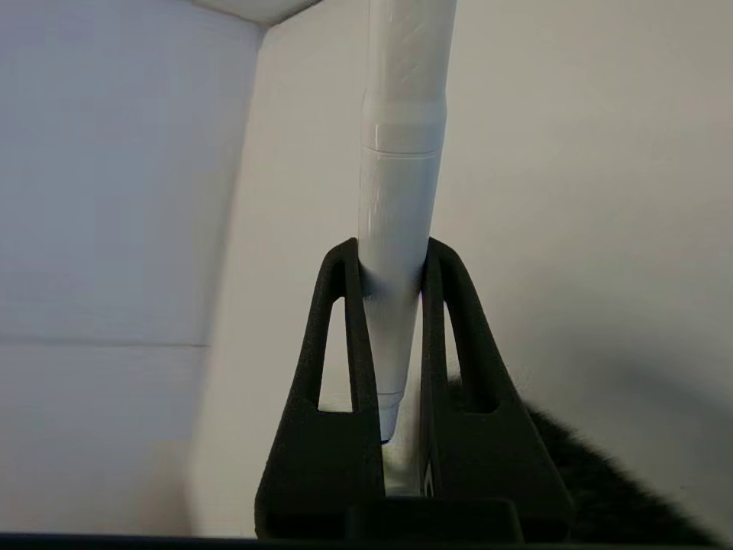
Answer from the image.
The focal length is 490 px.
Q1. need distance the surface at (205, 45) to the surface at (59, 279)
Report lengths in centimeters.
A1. 31.0cm or so.

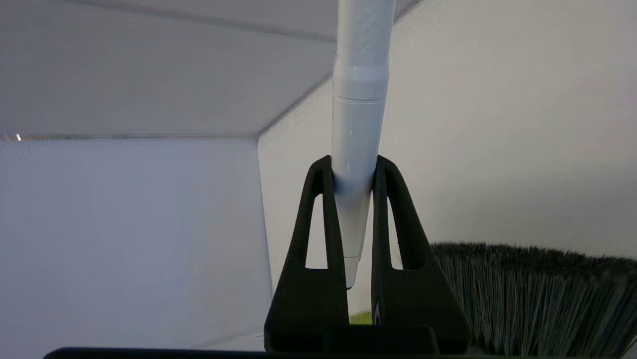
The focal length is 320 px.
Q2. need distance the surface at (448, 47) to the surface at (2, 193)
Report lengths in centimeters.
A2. 66.7cm or so.

